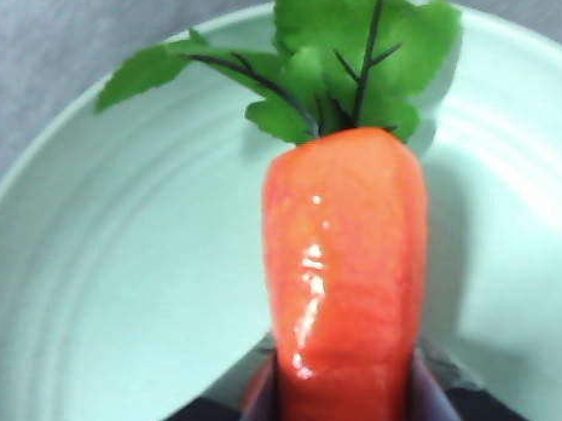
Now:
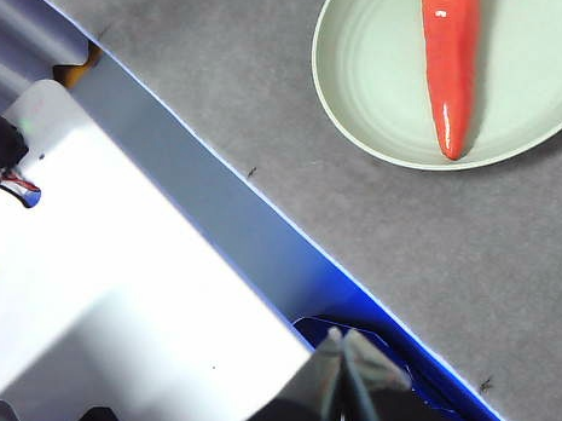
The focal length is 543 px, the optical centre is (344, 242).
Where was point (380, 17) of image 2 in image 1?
[129, 257]
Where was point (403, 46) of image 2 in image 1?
[178, 346]
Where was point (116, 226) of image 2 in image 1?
out of view
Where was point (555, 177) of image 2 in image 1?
out of view
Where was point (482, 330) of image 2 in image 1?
out of view
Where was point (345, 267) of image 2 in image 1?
out of view
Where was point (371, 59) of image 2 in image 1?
[103, 376]
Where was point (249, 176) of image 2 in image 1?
out of view
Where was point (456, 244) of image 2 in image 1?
out of view
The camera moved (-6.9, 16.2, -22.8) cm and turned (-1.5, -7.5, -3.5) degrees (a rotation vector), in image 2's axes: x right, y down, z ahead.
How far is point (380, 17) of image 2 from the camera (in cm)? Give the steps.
Same point in image 1: (129, 257)
Lens distortion: small
With the camera's turn undone = (129, 257) rotated by (1.5, 7.5, 3.5) degrees = (208, 232)
Parallax in y = 232 − 17 = 215 px
Pixels from centre = 232 − 242 = -10 px
Depth = (focal length × move down − pixels from centre × move ahead) ÷ parallax = (543 × 16.2 − (-10) × (-22.8)) ÷ 215 = (8796.6 − 228) ÷ 215 = 8568.6 ÷ 215 = 39.9 cm
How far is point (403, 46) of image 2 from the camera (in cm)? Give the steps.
Same point in image 1: (178, 346)
Lens distortion: small
With the camera's turn undone = (178, 346) rotated by (1.5, 7.5, 3.5) degrees = (248, 321)
Parallax in y = 321 − 46 = 275 px
Pixels from centre = 321 − 242 = 79 px
Depth = (focal length × move down − pixels from centre × move ahead) ÷ parallax = (543 × 16.2 − 79 × (-22.8)) ÷ 275 = (8796.6 − (-1801.2)) ÷ 275 = 10597.8 ÷ 275 = 38.5 cm
